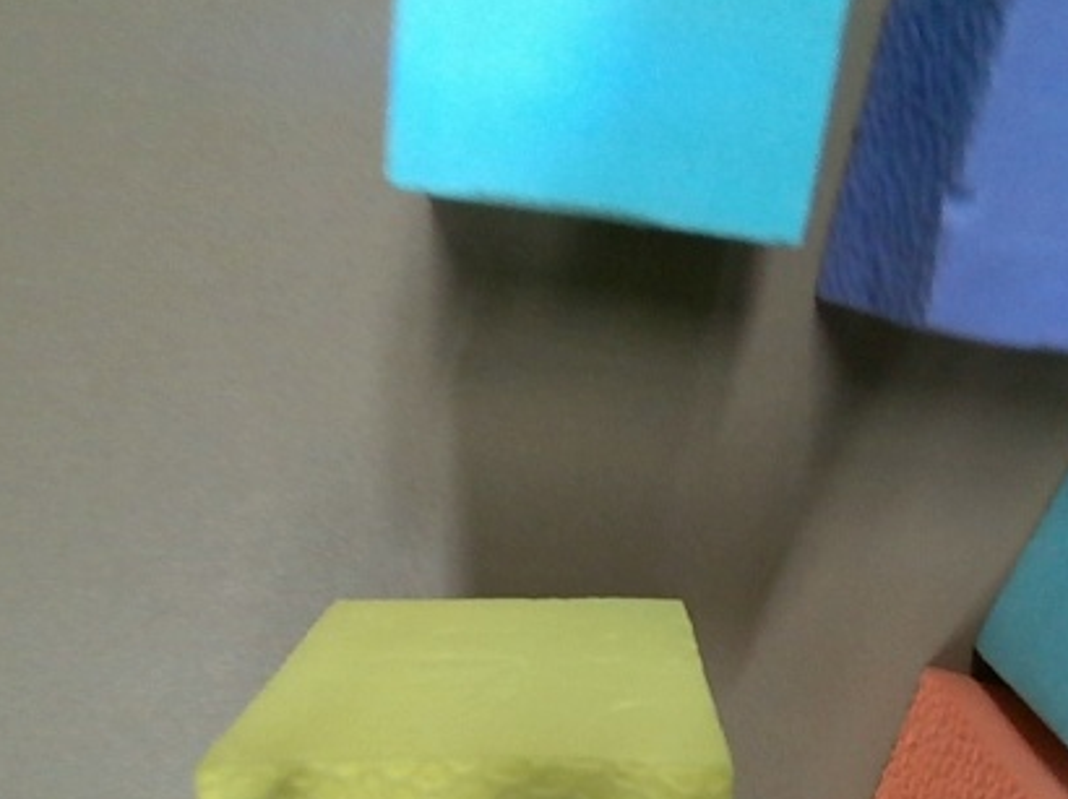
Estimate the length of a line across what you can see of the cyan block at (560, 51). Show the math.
True size ~ 5.8 cm
Opposite edges: (394, 39), (833, 73)
Apparent size = sqrt((833 - 394)**2 + (73 - 39)**2) = 440 px
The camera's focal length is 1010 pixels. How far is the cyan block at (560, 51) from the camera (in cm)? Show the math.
Distance from the camera = focal length * true size / apparent size = 1010 * 5.8 / 440 = 13.3 cm
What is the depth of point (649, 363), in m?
0.20
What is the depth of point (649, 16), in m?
0.13
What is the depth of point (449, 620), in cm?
15.4
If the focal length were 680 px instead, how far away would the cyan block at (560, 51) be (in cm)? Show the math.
Distance from the camera = focal length * true size / apparent size = 680 * 5.8 / 440 = 9.0 cm
